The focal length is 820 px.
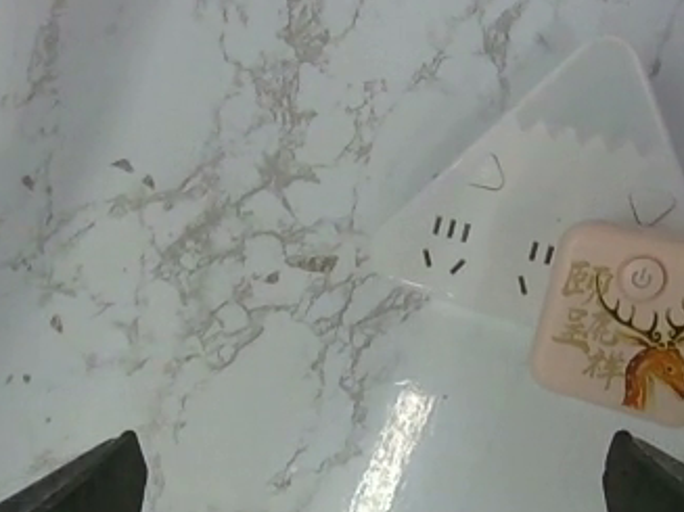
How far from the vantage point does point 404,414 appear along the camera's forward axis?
36.2cm

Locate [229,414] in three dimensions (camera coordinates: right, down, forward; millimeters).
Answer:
(-54, 77, 393)

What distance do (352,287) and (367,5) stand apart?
0.467 ft

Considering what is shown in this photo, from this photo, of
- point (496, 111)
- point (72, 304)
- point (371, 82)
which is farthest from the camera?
point (72, 304)

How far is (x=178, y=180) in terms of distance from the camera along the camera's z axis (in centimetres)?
43.5

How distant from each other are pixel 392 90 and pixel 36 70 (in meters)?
0.217

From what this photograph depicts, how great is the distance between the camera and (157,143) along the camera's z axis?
17.51 inches

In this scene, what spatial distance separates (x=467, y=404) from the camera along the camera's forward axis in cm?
35.3

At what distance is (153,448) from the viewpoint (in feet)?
1.324

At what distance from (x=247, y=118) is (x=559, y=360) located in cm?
23.2

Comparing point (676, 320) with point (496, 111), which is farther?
point (496, 111)

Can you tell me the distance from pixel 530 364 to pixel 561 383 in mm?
12

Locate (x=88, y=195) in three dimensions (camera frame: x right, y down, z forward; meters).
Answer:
(-0.136, -0.032, 0.453)

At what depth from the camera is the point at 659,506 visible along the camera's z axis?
0.378ft

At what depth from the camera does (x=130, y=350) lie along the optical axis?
421mm

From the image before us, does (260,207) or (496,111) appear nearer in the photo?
(496,111)

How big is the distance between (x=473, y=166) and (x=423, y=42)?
0.312 feet

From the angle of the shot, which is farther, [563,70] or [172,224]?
[172,224]

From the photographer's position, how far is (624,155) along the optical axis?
31.1 cm

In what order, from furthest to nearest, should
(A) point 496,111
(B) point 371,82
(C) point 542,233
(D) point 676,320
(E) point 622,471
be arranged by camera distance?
(B) point 371,82 → (A) point 496,111 → (C) point 542,233 → (D) point 676,320 → (E) point 622,471

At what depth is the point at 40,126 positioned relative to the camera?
476 millimetres

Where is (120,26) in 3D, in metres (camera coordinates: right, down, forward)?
(-0.122, -0.125, 0.472)

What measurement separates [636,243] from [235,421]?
218 millimetres
